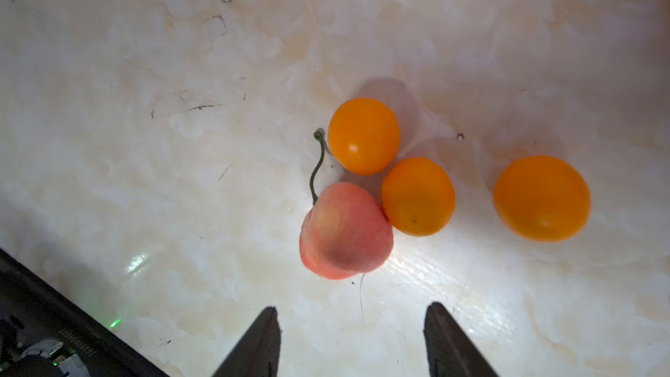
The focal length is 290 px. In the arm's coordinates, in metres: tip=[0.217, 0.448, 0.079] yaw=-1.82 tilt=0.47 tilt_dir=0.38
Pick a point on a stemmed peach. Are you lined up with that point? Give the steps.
Stemmed peach: pixel (347, 231)
Spot straight below the gripper: (370, 276)
Gap right in the picture ≈ -0.007 m
Gap up in the picture ≈ 0.021 m
Picture right, in the arm's axes = (cos(yaw), sin(yaw)) = (cos(-1.82), sin(-1.82)) = (-0.247, -0.969)
Picture up, in the arm's axes = (-sin(yaw), cos(yaw)) = (0.969, -0.247)
Move = gap right · picture right + gap up · picture up = -0.007 · (-0.247, -0.969) + 0.021 · (0.969, -0.247) = (0.022, 0.002) m
Target = tip + move = (0.217, 0.448) + (0.022, 0.002) = (0.239, 0.450) m
Distance to move = √(0.022² + 0.002²) = 0.022 m
Lined up (within 0.02 m)? 0.022 ≥ 0.02, so no
